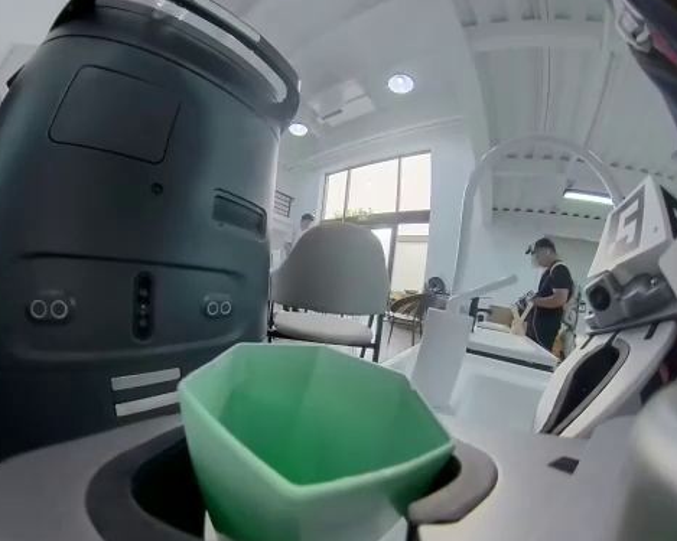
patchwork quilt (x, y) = patchwork quilt not visible
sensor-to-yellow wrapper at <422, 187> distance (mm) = no yellow wrapper in this image
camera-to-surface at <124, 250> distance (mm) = 188
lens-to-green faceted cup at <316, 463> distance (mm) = 88
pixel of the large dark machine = <113, 220>
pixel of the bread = not in frame
